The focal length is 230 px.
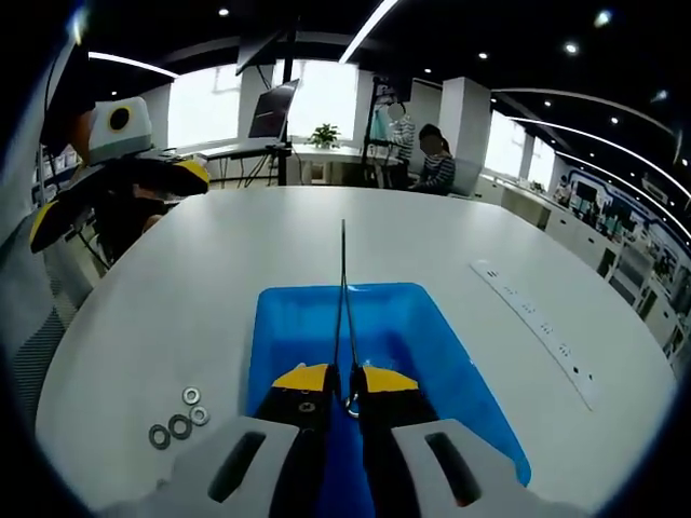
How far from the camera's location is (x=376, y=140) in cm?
159.8

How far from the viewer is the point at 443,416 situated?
0.115 meters

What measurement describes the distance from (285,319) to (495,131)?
5.591 metres

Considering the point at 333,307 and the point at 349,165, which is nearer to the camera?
the point at 333,307

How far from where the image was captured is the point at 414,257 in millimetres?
324

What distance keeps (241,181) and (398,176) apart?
9.552ft

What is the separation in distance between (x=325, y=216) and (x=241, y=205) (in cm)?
19.8

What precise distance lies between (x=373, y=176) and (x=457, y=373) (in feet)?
7.663

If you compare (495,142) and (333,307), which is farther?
(495,142)

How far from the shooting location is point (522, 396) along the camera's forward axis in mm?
128

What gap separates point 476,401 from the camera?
9.4cm

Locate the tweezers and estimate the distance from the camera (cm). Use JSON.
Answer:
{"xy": [346, 291], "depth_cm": 16.2}

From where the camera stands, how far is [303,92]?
3.191 meters

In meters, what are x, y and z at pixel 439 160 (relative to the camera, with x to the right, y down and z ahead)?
(0.807, -0.897, 1.727)

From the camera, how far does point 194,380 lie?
0.413 feet

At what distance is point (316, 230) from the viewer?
0.372 meters

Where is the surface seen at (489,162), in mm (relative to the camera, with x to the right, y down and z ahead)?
(3132, -2218, 3948)

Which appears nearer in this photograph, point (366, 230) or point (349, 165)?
point (366, 230)
